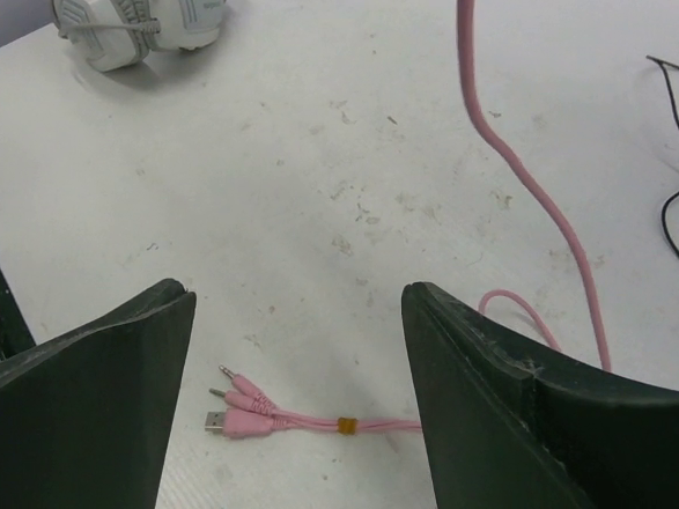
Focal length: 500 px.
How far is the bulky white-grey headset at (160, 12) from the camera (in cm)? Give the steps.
Real span ≈ 16.1 cm
Edge pixels: (53, 12), (222, 12)
Span in the image = 222 - 53 = 169 px
Depth = focal length × real span / span in the image = 500 × 16.1 / 169 = 47.6 cm
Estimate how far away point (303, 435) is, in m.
0.317
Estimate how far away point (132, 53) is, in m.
0.476
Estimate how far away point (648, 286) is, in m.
0.350
